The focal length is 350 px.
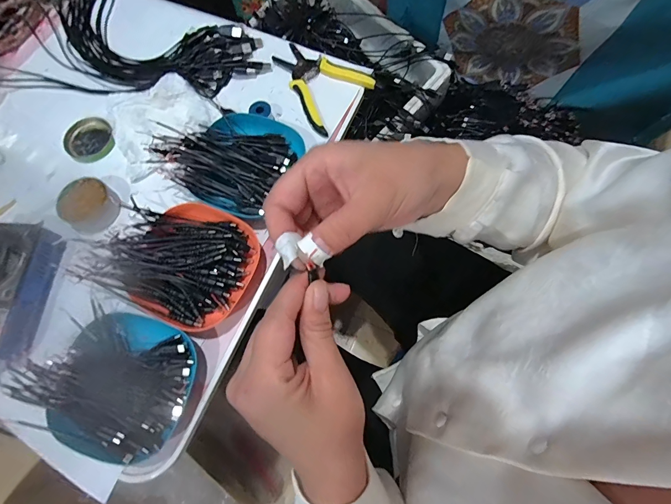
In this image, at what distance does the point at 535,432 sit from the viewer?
0.213 m

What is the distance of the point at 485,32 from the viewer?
766 mm

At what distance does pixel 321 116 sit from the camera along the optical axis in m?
0.488

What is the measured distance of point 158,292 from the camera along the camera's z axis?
1.303ft

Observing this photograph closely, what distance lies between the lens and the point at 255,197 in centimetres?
43.6

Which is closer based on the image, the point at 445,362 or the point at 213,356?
the point at 445,362

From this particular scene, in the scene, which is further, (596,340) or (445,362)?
(445,362)

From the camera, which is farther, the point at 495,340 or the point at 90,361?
the point at 90,361

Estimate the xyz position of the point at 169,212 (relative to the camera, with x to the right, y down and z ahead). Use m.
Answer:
(-0.200, -0.047, 0.423)

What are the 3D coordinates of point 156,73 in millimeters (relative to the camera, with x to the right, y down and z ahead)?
(-261, -258, 512)

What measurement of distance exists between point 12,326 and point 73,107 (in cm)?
31.7

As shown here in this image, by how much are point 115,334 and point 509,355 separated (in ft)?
1.299

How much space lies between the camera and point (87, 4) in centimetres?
57.1

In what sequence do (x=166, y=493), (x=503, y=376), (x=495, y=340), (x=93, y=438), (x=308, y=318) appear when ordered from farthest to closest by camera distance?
(x=166, y=493) → (x=93, y=438) → (x=495, y=340) → (x=503, y=376) → (x=308, y=318)

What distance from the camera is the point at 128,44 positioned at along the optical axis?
550 mm

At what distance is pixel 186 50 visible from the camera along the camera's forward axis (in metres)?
0.514

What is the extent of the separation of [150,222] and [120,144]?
15.4cm

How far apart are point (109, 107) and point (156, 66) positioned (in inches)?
3.59

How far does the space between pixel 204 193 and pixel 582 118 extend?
878 mm

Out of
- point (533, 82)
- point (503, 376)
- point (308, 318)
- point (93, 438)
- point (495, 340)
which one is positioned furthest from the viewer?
point (533, 82)

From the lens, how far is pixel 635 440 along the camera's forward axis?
173mm

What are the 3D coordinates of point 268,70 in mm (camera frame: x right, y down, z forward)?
(-100, -270, 523)

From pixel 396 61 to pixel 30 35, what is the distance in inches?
25.27
